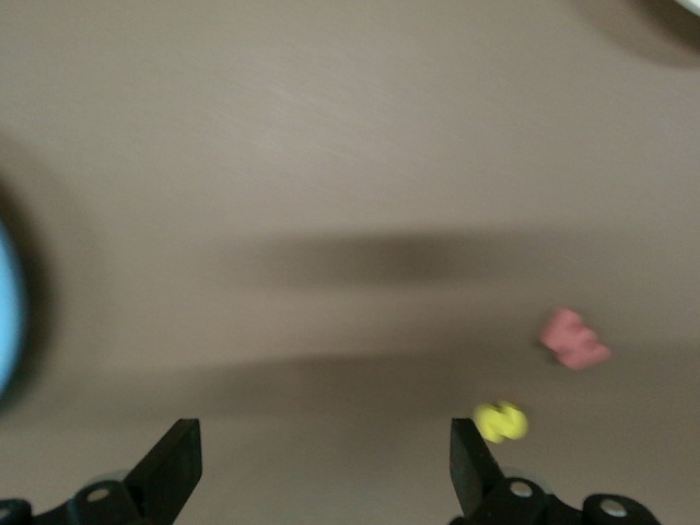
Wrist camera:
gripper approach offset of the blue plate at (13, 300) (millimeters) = 59
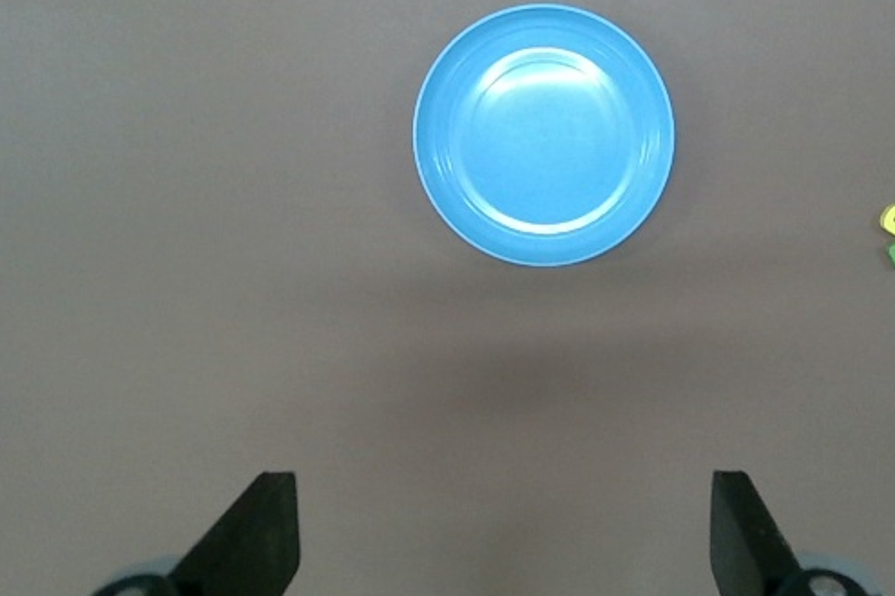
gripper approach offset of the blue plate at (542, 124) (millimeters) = 393
